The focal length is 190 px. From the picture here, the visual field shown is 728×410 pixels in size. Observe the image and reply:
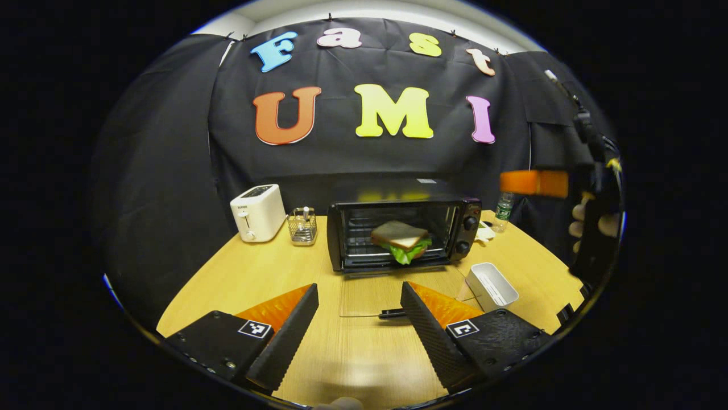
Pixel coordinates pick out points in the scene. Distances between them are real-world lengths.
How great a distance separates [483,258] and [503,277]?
154mm

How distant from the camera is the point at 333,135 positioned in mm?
656

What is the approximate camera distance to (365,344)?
8.58 inches

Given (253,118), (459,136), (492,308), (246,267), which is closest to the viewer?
(492,308)

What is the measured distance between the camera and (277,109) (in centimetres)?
58.6

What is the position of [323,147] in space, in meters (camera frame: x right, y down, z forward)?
(-0.149, -0.279, 0.665)

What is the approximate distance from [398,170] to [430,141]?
20.8 centimetres

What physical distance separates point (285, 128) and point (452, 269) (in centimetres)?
79.5

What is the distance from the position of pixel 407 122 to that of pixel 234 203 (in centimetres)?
72.9

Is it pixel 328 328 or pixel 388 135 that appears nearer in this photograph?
pixel 328 328

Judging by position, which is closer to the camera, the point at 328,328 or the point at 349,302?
the point at 328,328

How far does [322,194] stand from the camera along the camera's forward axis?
71.6 cm

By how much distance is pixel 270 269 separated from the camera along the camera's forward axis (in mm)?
392

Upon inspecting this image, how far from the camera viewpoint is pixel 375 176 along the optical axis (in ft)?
2.331

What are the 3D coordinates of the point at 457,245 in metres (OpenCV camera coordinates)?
(0.218, 0.091, 0.363)

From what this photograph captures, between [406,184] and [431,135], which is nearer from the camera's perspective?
[406,184]

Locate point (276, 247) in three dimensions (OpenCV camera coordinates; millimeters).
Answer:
(-249, 127, 479)

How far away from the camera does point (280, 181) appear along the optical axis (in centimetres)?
68.2

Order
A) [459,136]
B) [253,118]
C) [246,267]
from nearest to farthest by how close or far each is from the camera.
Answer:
[246,267]
[253,118]
[459,136]

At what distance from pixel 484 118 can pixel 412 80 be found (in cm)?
40.4

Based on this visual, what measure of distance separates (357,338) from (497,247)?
0.492m

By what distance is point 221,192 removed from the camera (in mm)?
665

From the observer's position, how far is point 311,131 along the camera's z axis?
2.106 feet
